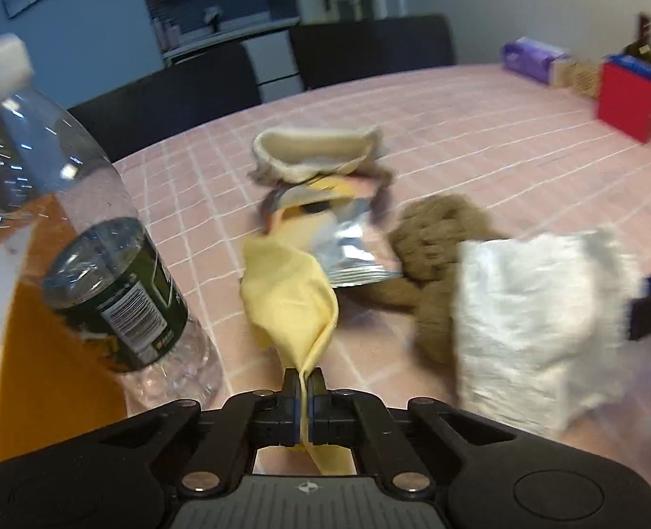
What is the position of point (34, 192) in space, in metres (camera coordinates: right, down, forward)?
(-0.108, -0.030, 0.101)

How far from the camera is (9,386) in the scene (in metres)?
0.100

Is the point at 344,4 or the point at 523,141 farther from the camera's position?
the point at 344,4

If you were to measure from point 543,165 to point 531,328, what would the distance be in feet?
1.077

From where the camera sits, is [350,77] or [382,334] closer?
[382,334]

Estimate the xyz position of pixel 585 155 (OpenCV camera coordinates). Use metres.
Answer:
(0.369, -0.162, 0.397)

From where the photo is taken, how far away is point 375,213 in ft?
1.092

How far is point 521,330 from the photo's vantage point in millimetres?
150

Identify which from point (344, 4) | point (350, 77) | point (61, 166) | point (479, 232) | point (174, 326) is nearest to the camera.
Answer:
point (61, 166)

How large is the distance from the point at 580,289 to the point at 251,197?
0.323 m

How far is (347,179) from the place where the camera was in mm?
263

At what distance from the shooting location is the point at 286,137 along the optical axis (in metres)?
0.263

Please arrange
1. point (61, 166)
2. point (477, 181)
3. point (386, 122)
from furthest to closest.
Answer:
point (386, 122) > point (477, 181) > point (61, 166)

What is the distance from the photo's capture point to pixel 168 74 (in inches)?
22.98

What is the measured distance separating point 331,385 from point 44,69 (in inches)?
76.49

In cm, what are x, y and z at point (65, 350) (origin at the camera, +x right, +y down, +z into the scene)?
(-14.8, 4.6, 16.2)

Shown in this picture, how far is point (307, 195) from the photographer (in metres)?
0.246

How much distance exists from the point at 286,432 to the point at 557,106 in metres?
0.734

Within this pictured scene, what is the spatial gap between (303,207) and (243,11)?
8.042 feet

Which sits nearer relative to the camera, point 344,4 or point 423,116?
point 423,116

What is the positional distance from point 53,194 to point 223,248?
0.219m

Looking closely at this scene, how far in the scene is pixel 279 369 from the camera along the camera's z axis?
227mm

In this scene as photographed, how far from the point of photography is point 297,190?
0.845 feet
